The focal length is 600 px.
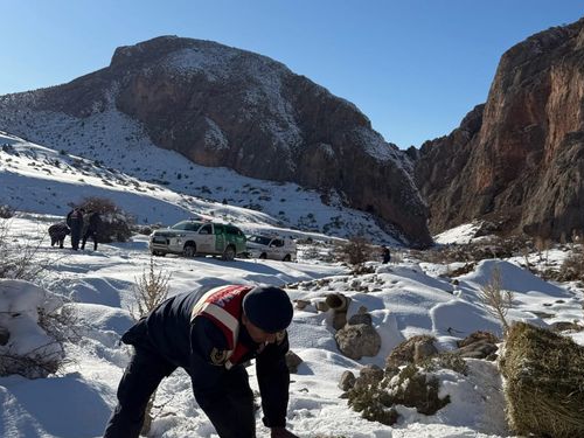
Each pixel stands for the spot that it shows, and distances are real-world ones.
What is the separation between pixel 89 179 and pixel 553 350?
42901 mm

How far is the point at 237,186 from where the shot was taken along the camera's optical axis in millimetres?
59169

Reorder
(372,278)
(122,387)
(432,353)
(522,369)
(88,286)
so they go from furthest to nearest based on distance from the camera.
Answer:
(372,278)
(88,286)
(432,353)
(522,369)
(122,387)

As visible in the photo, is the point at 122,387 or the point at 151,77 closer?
the point at 122,387

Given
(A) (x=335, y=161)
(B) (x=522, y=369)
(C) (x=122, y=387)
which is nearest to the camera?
(C) (x=122, y=387)

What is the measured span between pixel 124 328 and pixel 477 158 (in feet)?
200

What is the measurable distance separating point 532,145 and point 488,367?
182ft

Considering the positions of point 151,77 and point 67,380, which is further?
point 151,77

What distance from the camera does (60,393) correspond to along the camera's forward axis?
4.86 metres

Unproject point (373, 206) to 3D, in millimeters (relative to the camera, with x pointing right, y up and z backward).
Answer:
(8476, 1349, -62947)

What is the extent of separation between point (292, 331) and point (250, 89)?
62358mm

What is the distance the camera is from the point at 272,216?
171ft

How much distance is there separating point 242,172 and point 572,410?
58922mm

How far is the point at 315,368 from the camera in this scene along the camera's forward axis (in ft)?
24.7

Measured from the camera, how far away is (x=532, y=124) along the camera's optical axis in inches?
2233

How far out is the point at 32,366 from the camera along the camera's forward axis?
16.9 feet

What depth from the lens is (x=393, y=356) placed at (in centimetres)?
742

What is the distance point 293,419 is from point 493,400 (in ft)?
5.45

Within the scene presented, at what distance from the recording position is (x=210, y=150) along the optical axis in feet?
204

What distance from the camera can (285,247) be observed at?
80.4ft

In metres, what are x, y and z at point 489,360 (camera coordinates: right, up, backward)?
(1.89, -1.35, -5.81)

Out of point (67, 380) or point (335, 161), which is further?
point (335, 161)

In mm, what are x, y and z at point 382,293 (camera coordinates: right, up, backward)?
(1739, -1441, -11586)
